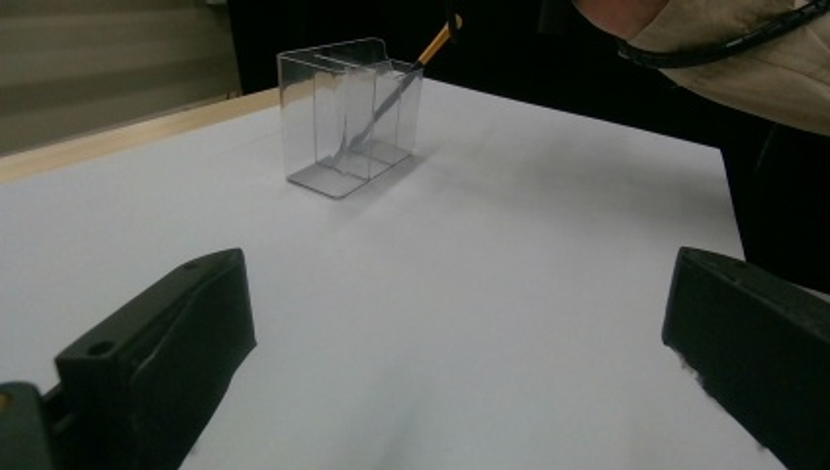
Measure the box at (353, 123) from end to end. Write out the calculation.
True size ≈ 13.0 cm
Endpoints: (348, 42), (357, 187)
Size in the image = √((357 - 348)² + (187 - 42)²) = 145 px
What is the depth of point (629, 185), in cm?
43.4
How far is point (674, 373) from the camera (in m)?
0.230
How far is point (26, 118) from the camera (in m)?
1.203
